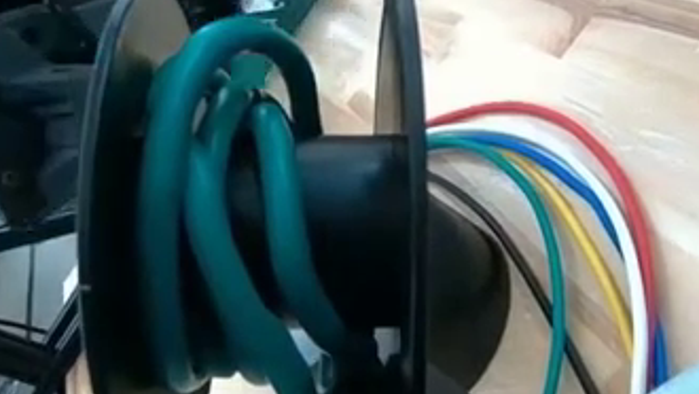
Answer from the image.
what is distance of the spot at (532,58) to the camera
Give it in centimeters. 36.7 centimeters.
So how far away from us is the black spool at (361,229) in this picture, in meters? 0.097 meters.
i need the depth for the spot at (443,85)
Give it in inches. 16.4 inches.
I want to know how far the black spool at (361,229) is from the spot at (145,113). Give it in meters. 0.033 meters.
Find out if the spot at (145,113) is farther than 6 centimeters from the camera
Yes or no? Yes.
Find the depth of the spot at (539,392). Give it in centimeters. 26.7 centimeters.
